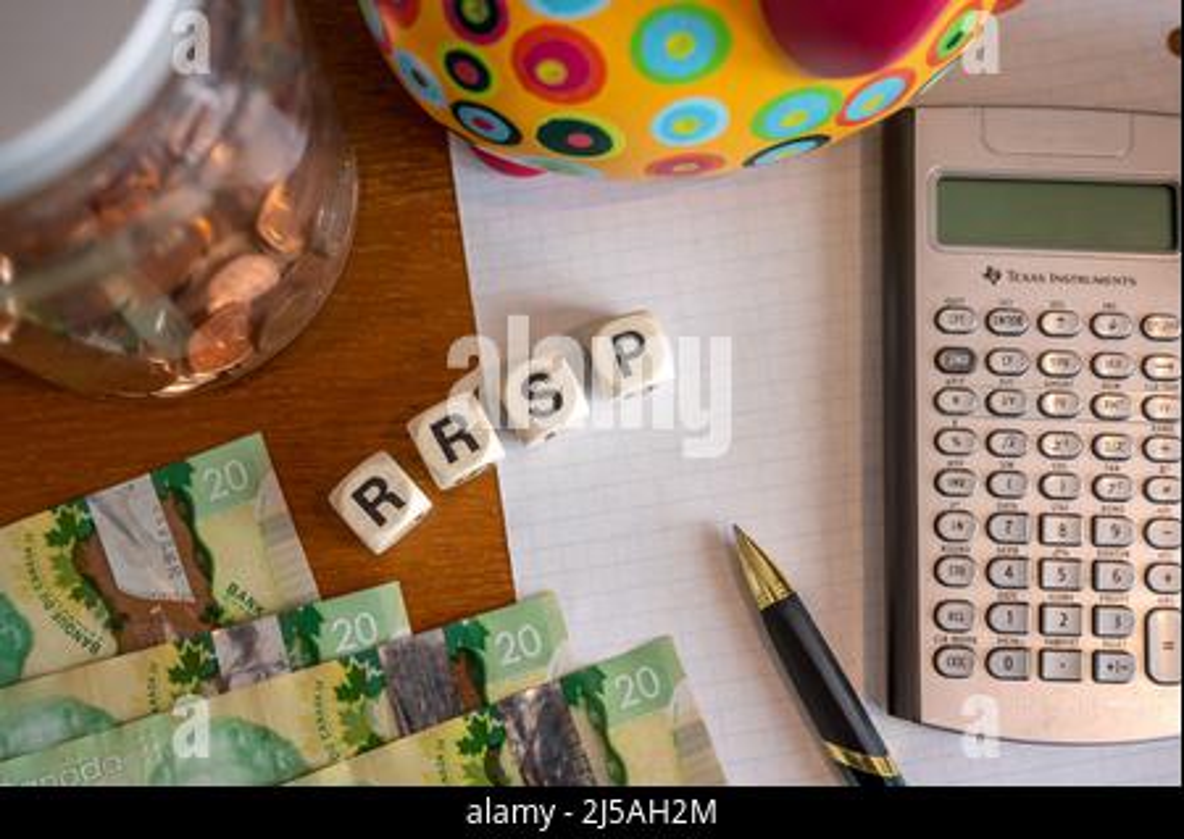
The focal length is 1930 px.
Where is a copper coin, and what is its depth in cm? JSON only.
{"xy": [240, 282], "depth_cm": 43.4}
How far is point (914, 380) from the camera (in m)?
0.45
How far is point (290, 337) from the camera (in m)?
0.45
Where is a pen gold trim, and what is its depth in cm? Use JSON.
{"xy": [761, 574], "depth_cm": 44.8}
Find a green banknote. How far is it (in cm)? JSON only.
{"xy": [559, 735], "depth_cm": 44.6}
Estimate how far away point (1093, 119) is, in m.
0.46
